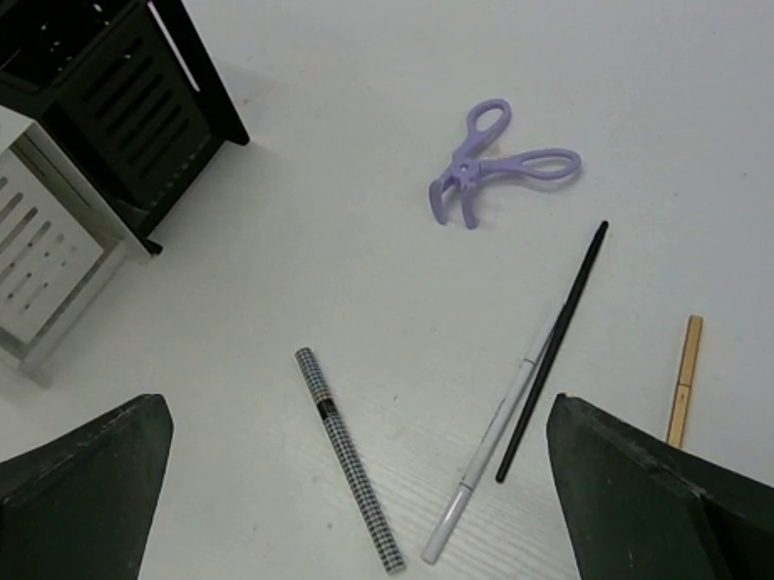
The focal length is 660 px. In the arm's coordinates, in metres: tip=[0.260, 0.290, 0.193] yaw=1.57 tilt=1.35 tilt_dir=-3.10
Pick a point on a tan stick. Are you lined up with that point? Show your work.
Tan stick: at (687, 379)
Going straight down, the gripper lands at: (441, 547)
Gap right in the picture ≈ 0.125 m
Gap up in the picture ≈ 0.073 m
Picture right, in the arm's axes = (cos(yaw), sin(yaw)) = (cos(1.57), sin(1.57)) = (0.001, 1.000)
Picture up, in the arm's axes = (-sin(yaw), cos(yaw)) = (-1.000, 0.001)
Move = gap right × picture right + gap up × picture up = 0.125 × (0.001, 1.000) + 0.073 × (-1.000, 0.001) = (-0.073, 0.125) m
New position = tip + move = (0.260, 0.290) + (-0.073, 0.125) = (0.187, 0.415) m
Length of the move = √((-0.073)² + 0.125²) = 0.145 m
Lined up (within 0.02 m)? 0.145 ≥ 0.02, so no
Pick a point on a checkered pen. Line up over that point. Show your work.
Checkered pen: at (347, 453)
Going straight down, the gripper lands at: (441, 547)
Gap right in the picture ≈ -0.044 m
Gap up in the picture ≈ 0.047 m
Picture right, in the arm's axes = (cos(yaw), sin(yaw)) = (cos(1.57), sin(1.57)) = (0.001, 1.000)
Picture up, in the arm's axes = (-sin(yaw), cos(yaw)) = (-1.000, 0.001)
Move = gap right × picture right + gap up × picture up = -0.044 × (0.001, 1.000) + 0.047 × (-1.000, 0.001) = (-0.047, -0.044) m
New position = tip + move = (0.260, 0.290) + (-0.047, -0.044) = (0.213, 0.246) m
Length of the move = √((-0.047)² + (-0.044)²) = 0.064 m
Already lined up (within 0.02 m)? 0.064 ≥ 0.02, so no
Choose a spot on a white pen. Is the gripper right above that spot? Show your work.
White pen: at (481, 463)
Going straight down, the gripper lands at: (441, 547)
Gap right in the picture ≈ 0.022 m
Gap up in the picture ≈ 0.039 m
Picture right, in the arm's axes = (cos(yaw), sin(yaw)) = (cos(1.57), sin(1.57)) = (0.001, 1.000)
Picture up, in the arm's axes = (-sin(yaw), cos(yaw)) = (-1.000, 0.001)
Move = gap right × picture right + gap up × picture up = 0.022 × (0.001, 1.000) + 0.039 × (-1.000, 0.001) = (-0.039, 0.022) m
New position = tip + move = (0.260, 0.290) + (-0.039, 0.022) = (0.221, 0.312) m
Length of the move = √((-0.039)² + 0.022²) = 0.045 m
Lined up (within 0.02 m)? 0.045 ≥ 0.02, so no
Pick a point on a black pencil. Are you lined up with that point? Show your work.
Black pencil: at (553, 349)
Going straight down, the gripper lands at: (441, 547)
Gap right in the picture ≈ 0.065 m
Gap up in the picture ≈ 0.097 m
Picture right, in the arm's axes = (cos(yaw), sin(yaw)) = (cos(1.57), sin(1.57)) = (0.001, 1.000)
Picture up, in the arm's axes = (-sin(yaw), cos(yaw)) = (-1.000, 0.001)
Move = gap right × picture right + gap up × picture up = 0.065 × (0.001, 1.000) + 0.097 × (-1.000, 0.001) = (-0.097, 0.065) m
New position = tip + move = (0.260, 0.290) + (-0.097, 0.065) = (0.163, 0.355) m
Length of the move = √((-0.097)² + 0.065²) = 0.117 m
Lined up (within 0.02 m)? 0.117 ≥ 0.02, so no
